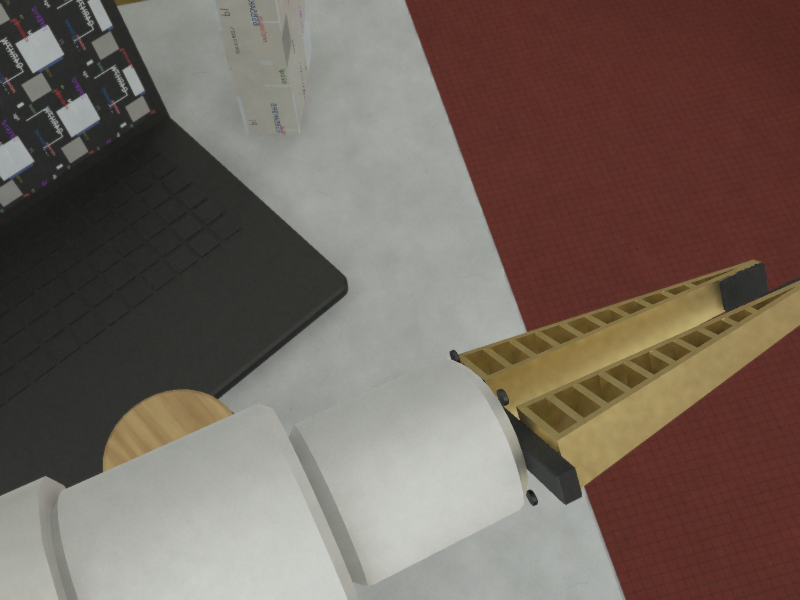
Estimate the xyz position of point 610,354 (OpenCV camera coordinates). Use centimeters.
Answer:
(7.0, 1.8, 29.2)

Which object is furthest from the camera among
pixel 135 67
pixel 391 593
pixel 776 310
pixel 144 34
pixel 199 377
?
pixel 144 34

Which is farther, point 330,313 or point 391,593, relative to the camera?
point 330,313

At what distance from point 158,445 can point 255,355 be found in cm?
14.9

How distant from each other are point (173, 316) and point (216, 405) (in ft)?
0.545

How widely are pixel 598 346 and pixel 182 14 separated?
22.60 inches

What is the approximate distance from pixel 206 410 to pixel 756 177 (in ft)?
4.155

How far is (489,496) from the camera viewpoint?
24.5cm

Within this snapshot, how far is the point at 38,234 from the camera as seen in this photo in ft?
2.005

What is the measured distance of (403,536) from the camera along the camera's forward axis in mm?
239

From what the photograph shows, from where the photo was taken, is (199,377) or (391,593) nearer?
(391,593)

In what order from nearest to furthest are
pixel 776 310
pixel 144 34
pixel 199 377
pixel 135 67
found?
pixel 776 310 < pixel 199 377 < pixel 135 67 < pixel 144 34

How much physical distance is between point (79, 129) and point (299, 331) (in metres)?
0.219

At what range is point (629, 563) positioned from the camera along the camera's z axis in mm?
1145

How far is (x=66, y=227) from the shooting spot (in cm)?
61.4

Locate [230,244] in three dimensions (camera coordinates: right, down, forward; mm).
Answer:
(-117, -38, 604)

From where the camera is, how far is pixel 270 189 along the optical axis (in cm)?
64.3

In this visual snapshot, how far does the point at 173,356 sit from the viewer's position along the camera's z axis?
562 mm

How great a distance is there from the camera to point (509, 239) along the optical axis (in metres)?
1.406

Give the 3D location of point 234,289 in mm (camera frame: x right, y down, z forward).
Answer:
(-111, -7, 586)

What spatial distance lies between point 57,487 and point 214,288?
1.116ft

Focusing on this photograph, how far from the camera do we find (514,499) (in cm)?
25.0

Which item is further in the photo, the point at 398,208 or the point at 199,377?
the point at 398,208
